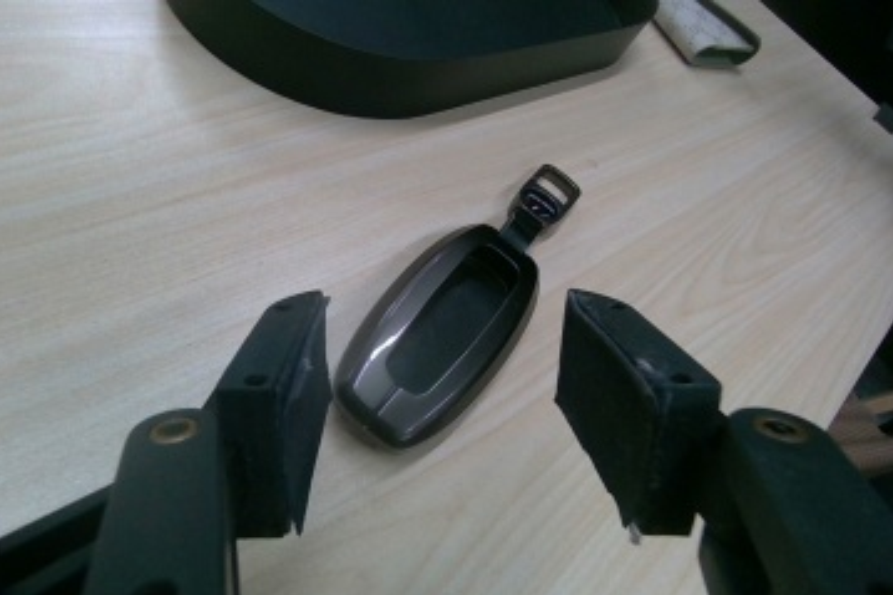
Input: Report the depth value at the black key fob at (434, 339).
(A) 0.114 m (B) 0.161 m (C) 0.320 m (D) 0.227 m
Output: (B)
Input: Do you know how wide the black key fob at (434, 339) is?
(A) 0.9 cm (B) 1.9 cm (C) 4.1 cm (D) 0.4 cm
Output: (C)
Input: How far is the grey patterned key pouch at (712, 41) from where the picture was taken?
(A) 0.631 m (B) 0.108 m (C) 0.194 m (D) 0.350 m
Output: (D)
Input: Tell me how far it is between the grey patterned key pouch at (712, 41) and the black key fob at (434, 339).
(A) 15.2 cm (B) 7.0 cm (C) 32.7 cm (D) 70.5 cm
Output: (C)
